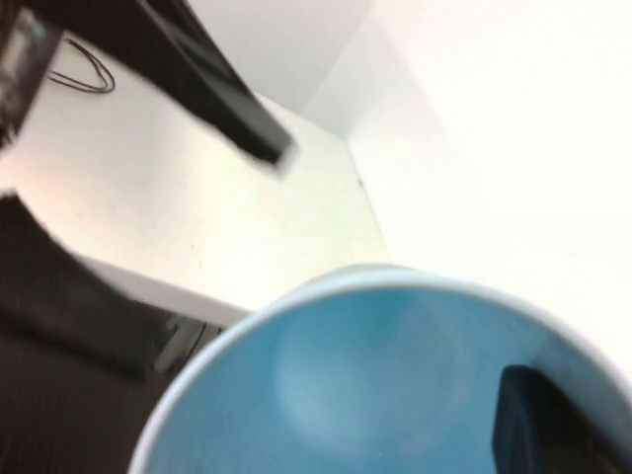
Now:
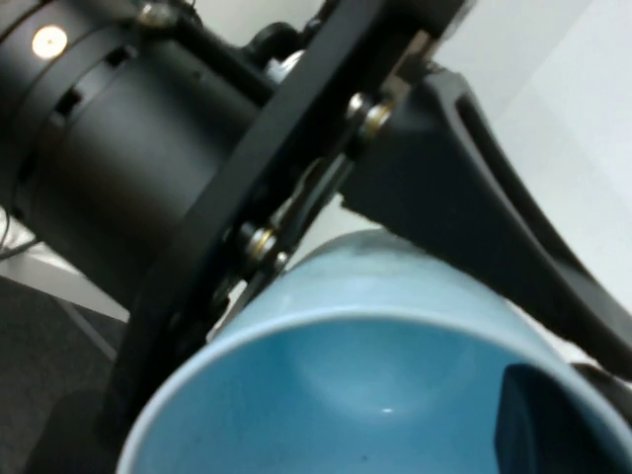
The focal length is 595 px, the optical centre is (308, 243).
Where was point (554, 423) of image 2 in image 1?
on the gripper
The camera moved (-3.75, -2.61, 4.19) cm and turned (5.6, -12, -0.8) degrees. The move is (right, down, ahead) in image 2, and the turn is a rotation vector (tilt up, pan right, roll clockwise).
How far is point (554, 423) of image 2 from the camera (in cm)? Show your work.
Match in image 1: it moves with the camera, so can't triangulate
Depth by eye ≈ 9.0 cm
